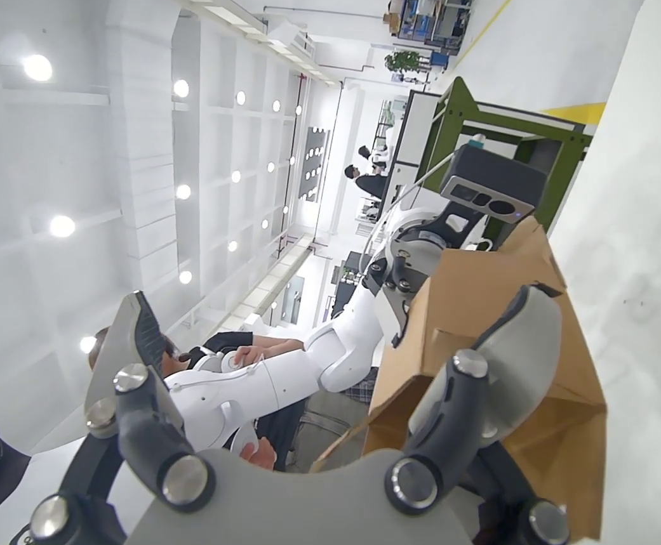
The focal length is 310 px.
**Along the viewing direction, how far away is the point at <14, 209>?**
300.8 cm.

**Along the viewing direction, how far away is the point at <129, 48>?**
348.3 cm.

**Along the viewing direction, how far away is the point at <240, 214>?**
590.1 cm.

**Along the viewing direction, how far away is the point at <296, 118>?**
657.1 cm.

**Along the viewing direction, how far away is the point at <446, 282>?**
20.0 cm.

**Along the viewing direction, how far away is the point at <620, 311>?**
32.2 cm.

